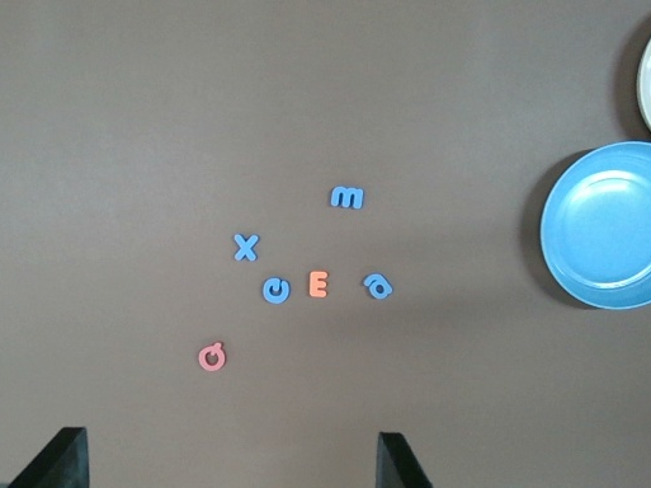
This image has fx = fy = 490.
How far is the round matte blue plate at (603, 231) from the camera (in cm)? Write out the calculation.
Actual size: about 19.1 cm
Opposite edges: (603, 148), (603, 308)
Apparent size = 308 - 148 = 160 px
Distance from the camera = focal length * actual size / apparent size = 490 * 19.1 / 160 = 58.5 cm
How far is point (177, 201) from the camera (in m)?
0.607
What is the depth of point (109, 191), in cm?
60.7
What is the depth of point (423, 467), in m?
0.646
